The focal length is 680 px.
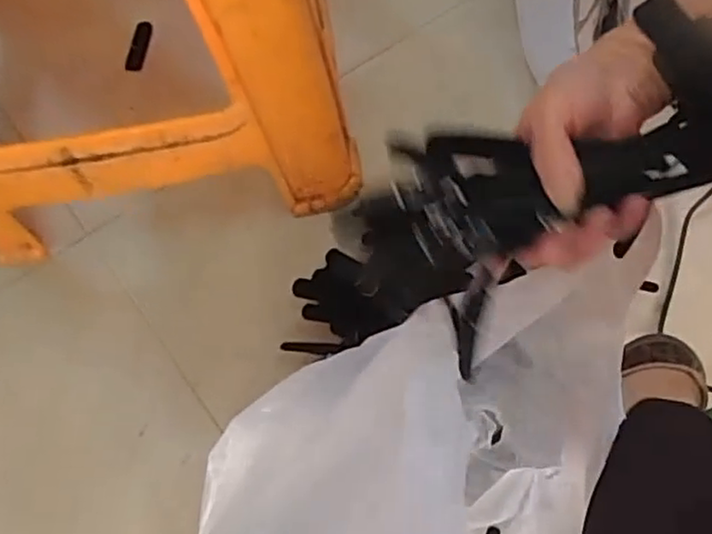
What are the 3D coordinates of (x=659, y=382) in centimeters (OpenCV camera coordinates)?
(22.4, 8.5, 47.9)

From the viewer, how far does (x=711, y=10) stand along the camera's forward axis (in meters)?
0.347

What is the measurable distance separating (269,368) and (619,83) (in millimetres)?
380

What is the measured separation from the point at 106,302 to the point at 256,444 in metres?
0.238

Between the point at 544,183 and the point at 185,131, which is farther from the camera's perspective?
the point at 185,131

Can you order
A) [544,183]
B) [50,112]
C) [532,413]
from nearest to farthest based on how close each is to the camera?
1. [544,183]
2. [532,413]
3. [50,112]

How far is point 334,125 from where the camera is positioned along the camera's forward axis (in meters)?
0.607

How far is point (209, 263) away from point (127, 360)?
0.115 metres

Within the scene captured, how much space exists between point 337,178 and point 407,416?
1.091 ft

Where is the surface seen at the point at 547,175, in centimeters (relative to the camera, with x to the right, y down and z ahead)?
(10.2, -4.9, 35.3)

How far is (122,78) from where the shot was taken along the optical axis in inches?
29.80

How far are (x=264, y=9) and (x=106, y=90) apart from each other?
36.8 cm

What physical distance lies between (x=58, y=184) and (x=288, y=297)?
208mm

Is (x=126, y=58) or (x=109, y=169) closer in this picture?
(x=109, y=169)

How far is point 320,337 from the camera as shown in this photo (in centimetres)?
61.2

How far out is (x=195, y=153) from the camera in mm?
559

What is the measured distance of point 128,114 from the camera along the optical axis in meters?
0.743

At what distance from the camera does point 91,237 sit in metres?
0.680

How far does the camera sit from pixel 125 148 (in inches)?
21.55

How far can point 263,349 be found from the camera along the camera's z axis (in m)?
0.618

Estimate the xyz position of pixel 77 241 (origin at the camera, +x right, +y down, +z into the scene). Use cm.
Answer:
(-26.6, -2.4, 68.2)

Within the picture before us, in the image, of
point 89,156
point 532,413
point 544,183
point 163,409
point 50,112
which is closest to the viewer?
point 544,183
